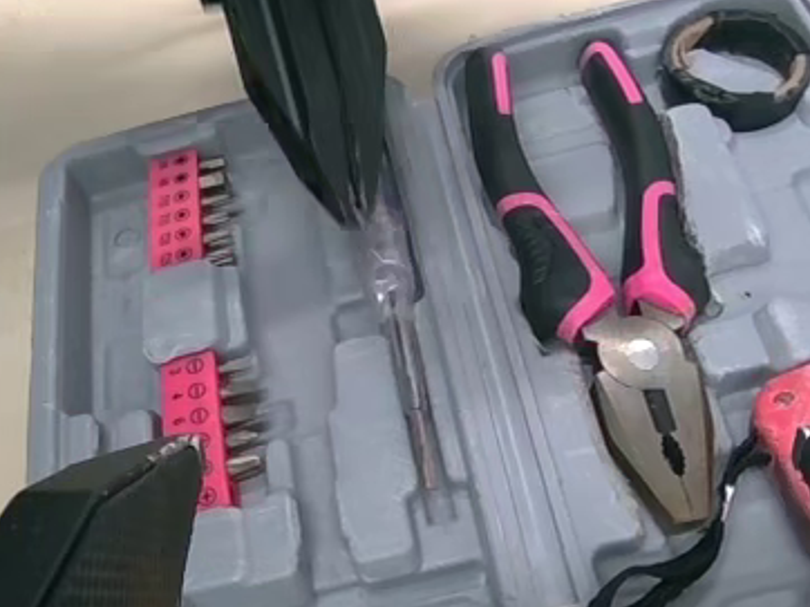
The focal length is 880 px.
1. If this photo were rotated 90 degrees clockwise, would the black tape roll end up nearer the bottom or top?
bottom
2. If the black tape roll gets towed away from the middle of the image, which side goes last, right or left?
left
